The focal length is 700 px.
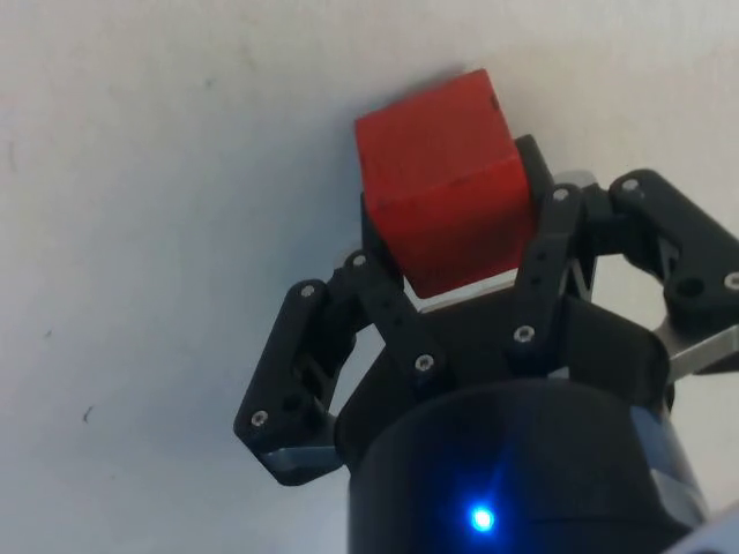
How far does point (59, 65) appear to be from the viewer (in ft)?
0.784

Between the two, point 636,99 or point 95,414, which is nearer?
point 636,99

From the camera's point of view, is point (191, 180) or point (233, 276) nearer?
point (191, 180)

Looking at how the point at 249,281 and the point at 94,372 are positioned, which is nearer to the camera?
the point at 249,281

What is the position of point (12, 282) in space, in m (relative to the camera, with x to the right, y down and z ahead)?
(-0.157, -0.003, 0.309)

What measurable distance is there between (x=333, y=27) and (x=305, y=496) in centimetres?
33.6

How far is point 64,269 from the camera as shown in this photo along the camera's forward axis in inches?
12.06

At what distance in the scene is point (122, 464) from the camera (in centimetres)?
42.7

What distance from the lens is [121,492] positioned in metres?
0.451

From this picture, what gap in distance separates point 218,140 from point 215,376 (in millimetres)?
151

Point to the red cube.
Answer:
[446,174]

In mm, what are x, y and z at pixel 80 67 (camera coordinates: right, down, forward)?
(-99, -75, 240)

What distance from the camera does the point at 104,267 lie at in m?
0.308

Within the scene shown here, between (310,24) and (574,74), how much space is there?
0.101 m

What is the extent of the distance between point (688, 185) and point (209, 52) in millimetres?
211

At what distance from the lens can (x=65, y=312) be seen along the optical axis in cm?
32.6

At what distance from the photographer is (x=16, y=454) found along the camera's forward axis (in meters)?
0.407

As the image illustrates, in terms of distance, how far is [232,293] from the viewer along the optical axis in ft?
1.080
